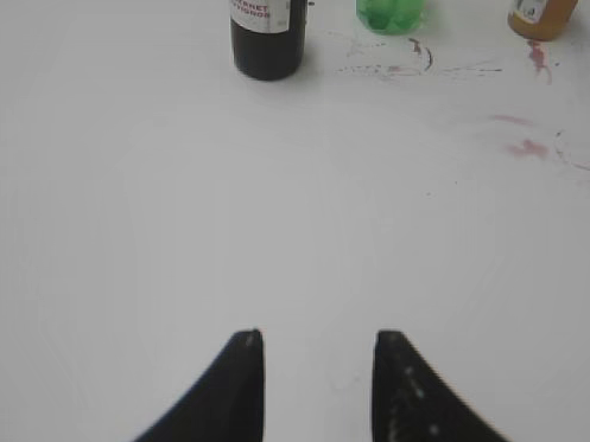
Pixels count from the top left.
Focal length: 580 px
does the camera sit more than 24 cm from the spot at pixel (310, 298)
Yes

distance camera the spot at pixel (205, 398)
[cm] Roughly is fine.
9 cm

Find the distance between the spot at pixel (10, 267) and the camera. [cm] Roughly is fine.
37 cm

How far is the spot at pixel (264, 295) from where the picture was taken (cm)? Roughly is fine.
37 cm

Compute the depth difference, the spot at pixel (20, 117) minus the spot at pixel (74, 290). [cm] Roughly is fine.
9 cm

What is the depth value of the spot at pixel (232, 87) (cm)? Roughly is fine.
49 cm

